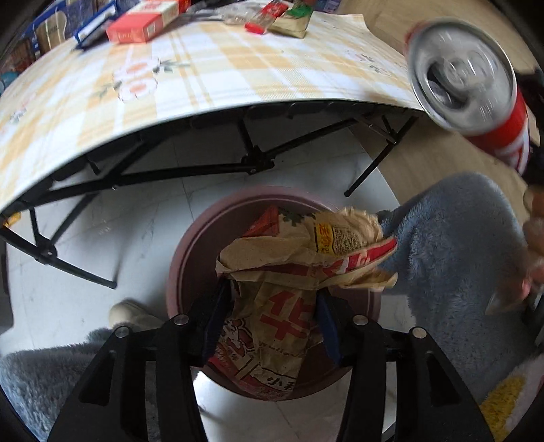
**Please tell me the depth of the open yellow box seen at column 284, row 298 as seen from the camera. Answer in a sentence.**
I don't see an open yellow box.

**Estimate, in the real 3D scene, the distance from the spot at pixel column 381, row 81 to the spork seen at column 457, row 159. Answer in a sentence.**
I don't see a spork.

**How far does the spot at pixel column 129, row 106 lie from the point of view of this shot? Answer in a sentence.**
It's 3.1 inches away.

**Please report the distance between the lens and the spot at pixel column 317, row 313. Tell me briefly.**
Roughly 3.9 inches from the viewpoint.

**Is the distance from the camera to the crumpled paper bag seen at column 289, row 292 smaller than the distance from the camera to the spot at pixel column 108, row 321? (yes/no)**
yes

